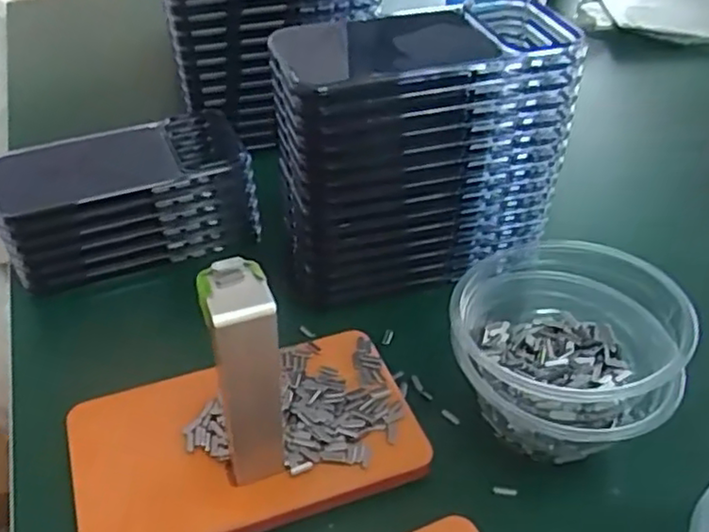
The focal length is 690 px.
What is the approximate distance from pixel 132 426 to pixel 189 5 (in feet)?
0.984

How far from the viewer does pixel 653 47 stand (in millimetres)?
718

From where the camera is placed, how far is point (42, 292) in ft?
1.441

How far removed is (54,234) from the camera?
425mm

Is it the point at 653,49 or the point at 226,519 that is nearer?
the point at 226,519

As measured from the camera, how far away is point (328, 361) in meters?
0.390

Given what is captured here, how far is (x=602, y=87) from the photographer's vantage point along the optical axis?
2.480 feet

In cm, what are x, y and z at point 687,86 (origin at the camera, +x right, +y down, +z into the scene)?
(34.4, -18.5, 72.8)

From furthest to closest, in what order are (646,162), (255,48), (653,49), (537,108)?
(646,162) → (653,49) → (255,48) → (537,108)

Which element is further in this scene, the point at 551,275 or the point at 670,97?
the point at 670,97

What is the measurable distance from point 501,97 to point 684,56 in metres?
0.451

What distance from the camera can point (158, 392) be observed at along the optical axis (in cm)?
37.0

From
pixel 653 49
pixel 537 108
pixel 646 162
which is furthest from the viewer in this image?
pixel 646 162

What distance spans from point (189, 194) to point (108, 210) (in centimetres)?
5.2

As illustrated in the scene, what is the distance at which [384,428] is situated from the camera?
0.358m

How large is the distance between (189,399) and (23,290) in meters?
0.153

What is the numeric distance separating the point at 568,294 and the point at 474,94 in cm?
12.0

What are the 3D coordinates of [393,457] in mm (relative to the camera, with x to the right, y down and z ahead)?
(19, 96, 346)

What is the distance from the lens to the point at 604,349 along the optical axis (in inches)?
14.72

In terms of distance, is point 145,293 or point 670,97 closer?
point 145,293

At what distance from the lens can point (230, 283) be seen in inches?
10.90

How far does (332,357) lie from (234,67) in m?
0.246

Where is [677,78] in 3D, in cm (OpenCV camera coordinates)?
(33.3, -19.4, 72.9)
